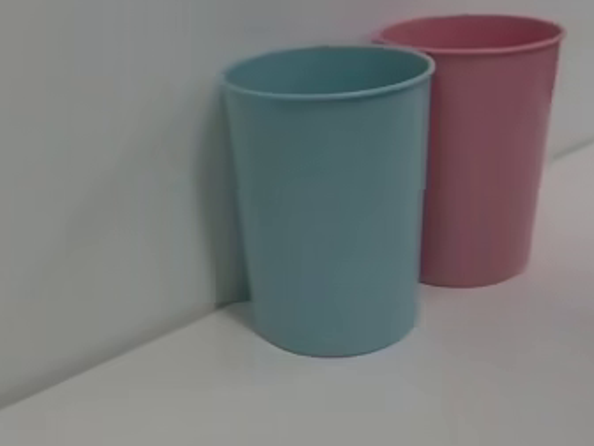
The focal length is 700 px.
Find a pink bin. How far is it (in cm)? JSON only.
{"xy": [490, 99], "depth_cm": 57.0}
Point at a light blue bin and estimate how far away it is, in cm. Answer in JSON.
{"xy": [331, 170], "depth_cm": 49.5}
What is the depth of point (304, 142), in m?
0.483
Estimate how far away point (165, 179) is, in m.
0.582
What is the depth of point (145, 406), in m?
0.549
